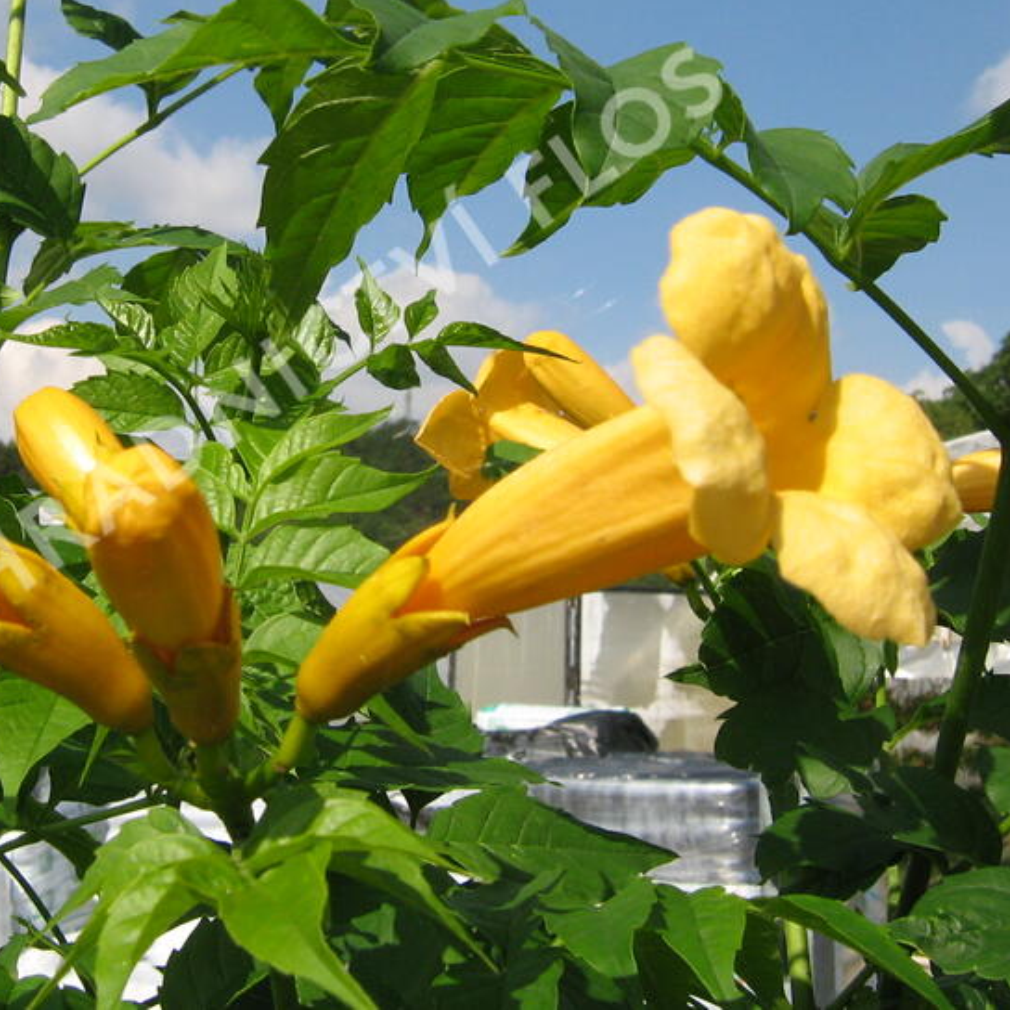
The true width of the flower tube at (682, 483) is 5.1 centimetres.
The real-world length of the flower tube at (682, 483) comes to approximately 7.6 centimetres.
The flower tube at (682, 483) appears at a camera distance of 21.5 centimetres.
